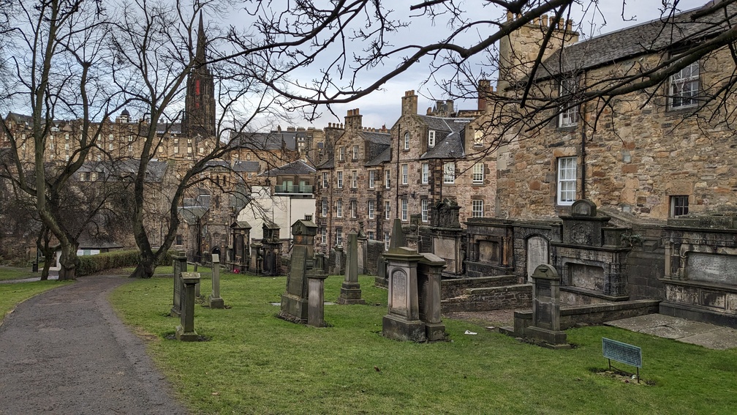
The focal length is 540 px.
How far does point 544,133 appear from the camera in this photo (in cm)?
2036

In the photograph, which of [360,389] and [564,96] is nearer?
[564,96]

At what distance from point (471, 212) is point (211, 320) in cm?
2905

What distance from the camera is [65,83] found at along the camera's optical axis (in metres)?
22.6

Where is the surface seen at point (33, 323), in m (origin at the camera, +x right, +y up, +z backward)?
(-6.95, -2.39, -11.27)

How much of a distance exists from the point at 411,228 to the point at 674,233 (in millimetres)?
13062

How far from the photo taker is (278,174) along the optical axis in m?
59.8

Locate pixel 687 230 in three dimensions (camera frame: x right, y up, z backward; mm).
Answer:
(7629, -559, -13008)

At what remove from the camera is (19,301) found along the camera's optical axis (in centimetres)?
1540

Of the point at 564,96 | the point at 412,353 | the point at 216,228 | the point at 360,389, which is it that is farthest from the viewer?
the point at 216,228

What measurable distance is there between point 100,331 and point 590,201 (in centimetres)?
1281

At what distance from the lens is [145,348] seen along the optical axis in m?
8.86

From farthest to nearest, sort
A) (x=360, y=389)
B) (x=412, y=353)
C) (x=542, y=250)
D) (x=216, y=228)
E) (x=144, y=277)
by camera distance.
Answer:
(x=216, y=228) → (x=144, y=277) → (x=542, y=250) → (x=412, y=353) → (x=360, y=389)

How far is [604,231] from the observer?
49.2 feet

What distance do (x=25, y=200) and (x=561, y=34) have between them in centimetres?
2764

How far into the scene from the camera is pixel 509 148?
2191cm

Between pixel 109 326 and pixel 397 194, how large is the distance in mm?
32978

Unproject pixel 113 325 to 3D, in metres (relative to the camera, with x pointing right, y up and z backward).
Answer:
(-5.13, -2.37, -10.95)

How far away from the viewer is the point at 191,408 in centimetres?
616

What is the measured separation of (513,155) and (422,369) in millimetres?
14914

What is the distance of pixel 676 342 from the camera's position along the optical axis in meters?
11.3

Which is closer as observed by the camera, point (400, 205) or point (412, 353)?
point (412, 353)

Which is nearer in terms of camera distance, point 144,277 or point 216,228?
point 144,277
